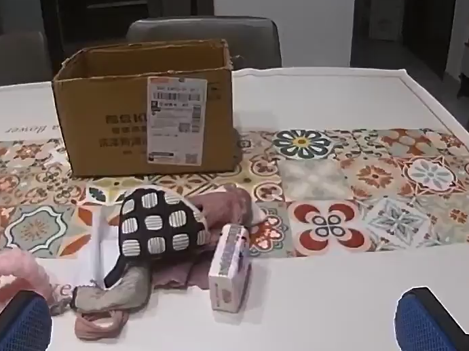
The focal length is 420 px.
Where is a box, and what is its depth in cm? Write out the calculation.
Position in the image: (139, 108)
Edge pixels: (57, 113), (232, 105)
Size in pixels = sqrt((232 - 57)^2 + (113 - 105)^2) = 175 px
True size: about 23.2 cm
Distance from the camera = focal length * true size / size in pixels = 420 * 23.2 / 175 = 55.7 cm
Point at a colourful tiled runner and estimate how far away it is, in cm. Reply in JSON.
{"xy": [399, 187], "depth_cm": 54.3}
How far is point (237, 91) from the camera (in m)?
0.83
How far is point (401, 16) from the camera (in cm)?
347.7
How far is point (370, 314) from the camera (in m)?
0.37
